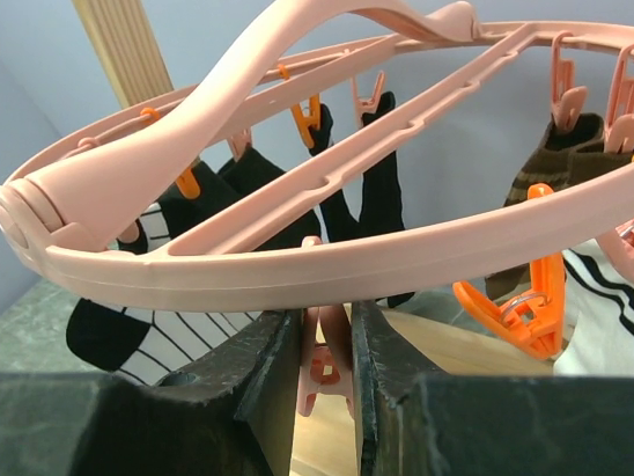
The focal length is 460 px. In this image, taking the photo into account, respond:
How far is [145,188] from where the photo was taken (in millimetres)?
168

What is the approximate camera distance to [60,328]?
2.619 ft

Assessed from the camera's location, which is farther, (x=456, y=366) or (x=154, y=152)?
(x=456, y=366)

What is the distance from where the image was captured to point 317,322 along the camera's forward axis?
13.7 centimetres

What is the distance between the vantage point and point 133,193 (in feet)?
0.540

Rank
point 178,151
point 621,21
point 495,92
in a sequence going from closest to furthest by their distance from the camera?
point 178,151, point 621,21, point 495,92

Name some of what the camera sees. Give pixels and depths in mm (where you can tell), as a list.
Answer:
- pink clip (334,363): 139 mm
- orange clip (521,305)

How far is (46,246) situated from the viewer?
142mm

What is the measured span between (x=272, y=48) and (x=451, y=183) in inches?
14.36

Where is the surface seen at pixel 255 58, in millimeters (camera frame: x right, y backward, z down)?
(-25, -190, -75)

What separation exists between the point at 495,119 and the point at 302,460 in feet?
1.403

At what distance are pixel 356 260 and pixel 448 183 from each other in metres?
0.435

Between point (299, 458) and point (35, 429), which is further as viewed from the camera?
point (299, 458)

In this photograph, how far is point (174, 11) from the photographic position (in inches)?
21.61

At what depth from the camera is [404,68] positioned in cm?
44.9

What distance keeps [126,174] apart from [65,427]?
14.6 cm

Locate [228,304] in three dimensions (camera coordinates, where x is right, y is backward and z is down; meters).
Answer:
(-0.023, -0.121, 0.017)

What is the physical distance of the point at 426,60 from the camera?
43.1cm
